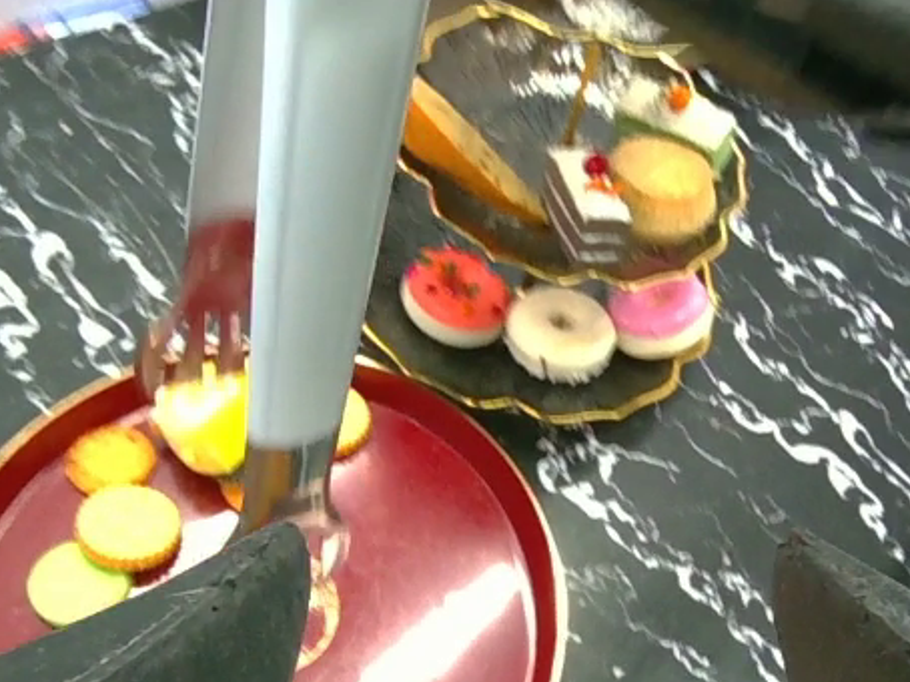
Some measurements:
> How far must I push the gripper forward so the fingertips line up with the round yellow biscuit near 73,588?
0.125m.
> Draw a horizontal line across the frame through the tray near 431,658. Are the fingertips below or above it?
The fingertips appear above the tray near 431,658 in the frame.
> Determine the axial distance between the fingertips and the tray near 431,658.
It's 0.114m.
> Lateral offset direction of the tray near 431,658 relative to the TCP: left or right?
The answer is left.
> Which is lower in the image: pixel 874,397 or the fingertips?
In the image, the fingertips appear lower than pixel 874,397.
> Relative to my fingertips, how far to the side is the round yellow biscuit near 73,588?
Estimate: 0.227m to the left.
